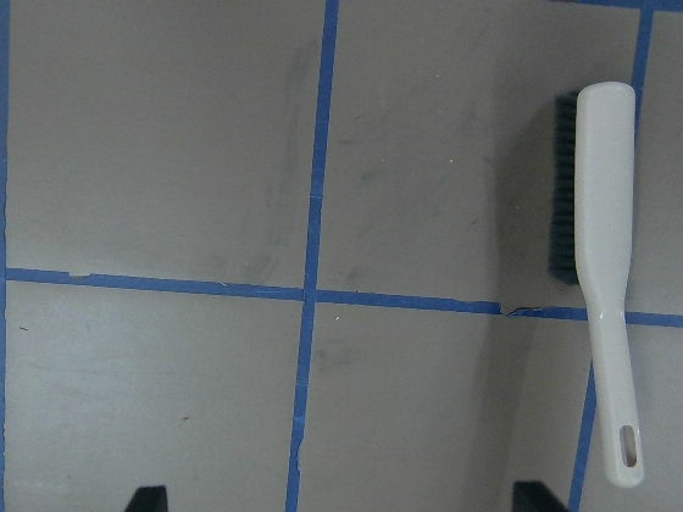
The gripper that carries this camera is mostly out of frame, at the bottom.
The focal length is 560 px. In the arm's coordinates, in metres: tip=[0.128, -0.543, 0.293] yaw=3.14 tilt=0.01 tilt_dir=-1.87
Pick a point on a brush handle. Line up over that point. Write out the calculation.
Brush handle: pixel (605, 104)
Spot straight below the gripper: (310, 334)
Offset right in the image ≈ 0.201 m
Offset up in the image ≈ 0.163 m
Image right, in the arm's axes = (cos(yaw), sin(yaw)) = (cos(3.14), sin(3.14)) = (-1.000, 0.002)
Image up, in the arm's axes = (-sin(yaw), cos(yaw)) = (-0.002, -1.000)
Move = offset right · image right + offset up · image up = 0.201 · (-1.000, 0.002) + 0.163 · (-0.002, -1.000) = (-0.201, -0.163) m
Target = tip + move = (0.128, -0.543) + (-0.201, -0.163) = (-0.073, -0.706) m
Distance to move = √((-0.201)² + (-0.163)²) = 0.259 m
Lined up to begin with (within 0.02 m)? 0.259 ≥ 0.02, so no
